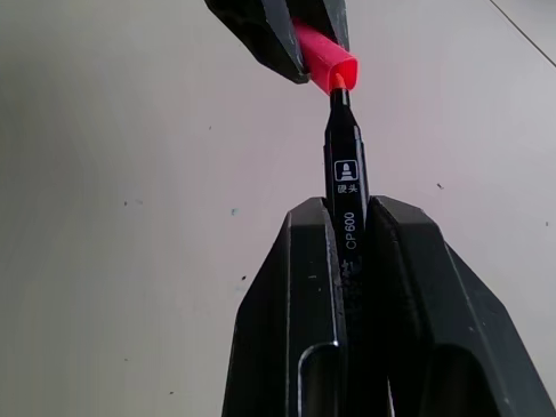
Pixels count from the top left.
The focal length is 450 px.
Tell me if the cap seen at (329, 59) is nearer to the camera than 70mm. No.
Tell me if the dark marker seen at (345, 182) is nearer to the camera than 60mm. No.
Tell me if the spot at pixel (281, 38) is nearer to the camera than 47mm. No.
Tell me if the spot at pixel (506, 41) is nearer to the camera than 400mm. Yes.
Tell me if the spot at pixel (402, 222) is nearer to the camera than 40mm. No.
